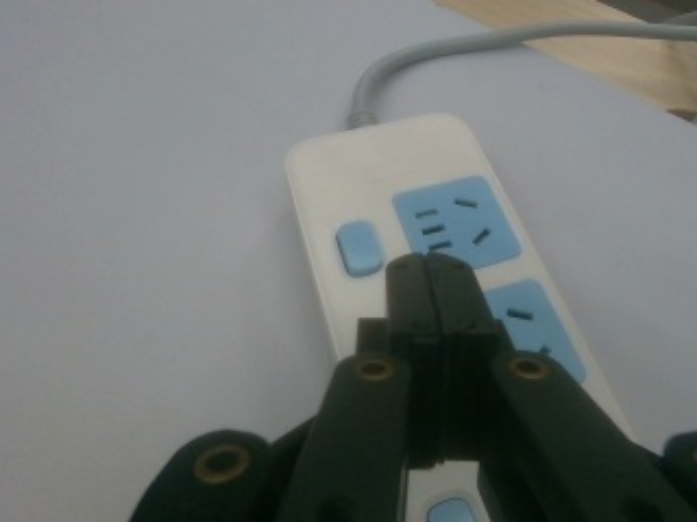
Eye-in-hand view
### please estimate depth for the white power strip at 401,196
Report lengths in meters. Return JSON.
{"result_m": 0.158}

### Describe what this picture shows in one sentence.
A dark gripper is held over a white power strip with blue sockets and a grey cord, lying on a plain pale surface.

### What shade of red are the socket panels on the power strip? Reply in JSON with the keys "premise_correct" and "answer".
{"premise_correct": false, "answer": "The socket panels are not red; they are light blue."}

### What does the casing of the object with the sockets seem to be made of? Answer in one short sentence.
It seems to be made of hard plastic.

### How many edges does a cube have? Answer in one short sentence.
A cube has twelve edges.

